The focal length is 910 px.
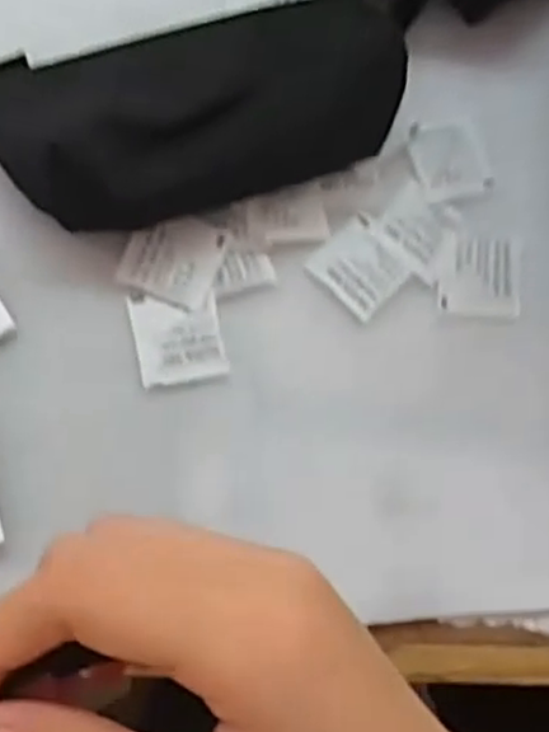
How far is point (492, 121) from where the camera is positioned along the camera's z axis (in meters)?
0.478

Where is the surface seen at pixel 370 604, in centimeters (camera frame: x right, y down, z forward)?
(4.4, 10.8, 40.4)

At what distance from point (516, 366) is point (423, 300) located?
0.055 meters

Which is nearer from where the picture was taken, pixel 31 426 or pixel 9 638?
pixel 9 638

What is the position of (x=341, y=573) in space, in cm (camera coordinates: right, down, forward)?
(3.0, 9.4, 40.4)

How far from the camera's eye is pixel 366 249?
0.445m

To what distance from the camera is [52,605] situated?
6.76 inches

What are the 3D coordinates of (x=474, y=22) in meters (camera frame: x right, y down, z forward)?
(0.098, -0.167, 0.490)

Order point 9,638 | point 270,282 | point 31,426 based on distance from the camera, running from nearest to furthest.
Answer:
point 9,638
point 31,426
point 270,282

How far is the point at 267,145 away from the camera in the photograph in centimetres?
42.4

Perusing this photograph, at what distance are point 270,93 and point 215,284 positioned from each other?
0.084 m

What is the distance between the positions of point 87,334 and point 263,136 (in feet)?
0.385

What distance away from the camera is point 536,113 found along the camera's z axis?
48.2 centimetres

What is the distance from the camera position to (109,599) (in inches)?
6.75

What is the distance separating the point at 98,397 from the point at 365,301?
0.133 meters

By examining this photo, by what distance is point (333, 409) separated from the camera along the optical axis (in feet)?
1.392

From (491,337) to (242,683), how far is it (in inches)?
12.11

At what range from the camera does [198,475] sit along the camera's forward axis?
1.314 feet

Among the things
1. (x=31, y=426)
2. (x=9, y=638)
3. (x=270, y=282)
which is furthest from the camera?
(x=270, y=282)

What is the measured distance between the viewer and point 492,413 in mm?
444

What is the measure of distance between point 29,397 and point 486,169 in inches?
9.73

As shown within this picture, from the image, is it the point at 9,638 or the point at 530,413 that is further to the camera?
the point at 530,413
